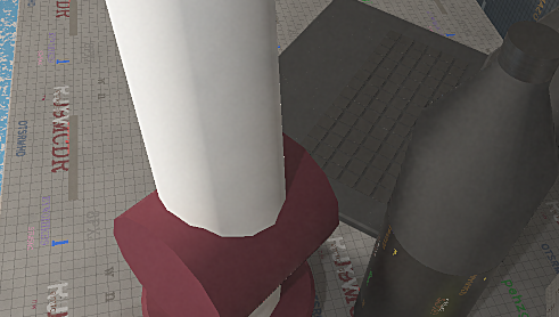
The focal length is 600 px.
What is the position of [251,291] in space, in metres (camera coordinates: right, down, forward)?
(-0.017, 0.083, 0.380)

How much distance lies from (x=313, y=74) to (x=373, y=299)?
0.326m

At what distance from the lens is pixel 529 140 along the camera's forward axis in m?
0.301

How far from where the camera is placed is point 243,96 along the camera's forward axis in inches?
11.93

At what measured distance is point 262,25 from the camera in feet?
0.944

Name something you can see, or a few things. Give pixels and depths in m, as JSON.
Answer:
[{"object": "bottle", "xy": [461, 200], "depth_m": 0.320}]

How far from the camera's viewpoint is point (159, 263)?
1.268ft

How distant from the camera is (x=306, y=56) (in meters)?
0.723

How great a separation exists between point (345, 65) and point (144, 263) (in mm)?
395

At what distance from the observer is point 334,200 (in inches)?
16.47

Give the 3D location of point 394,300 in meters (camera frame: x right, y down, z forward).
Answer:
(0.083, 0.102, 0.425)

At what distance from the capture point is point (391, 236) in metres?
0.396

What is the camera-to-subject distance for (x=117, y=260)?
544 mm
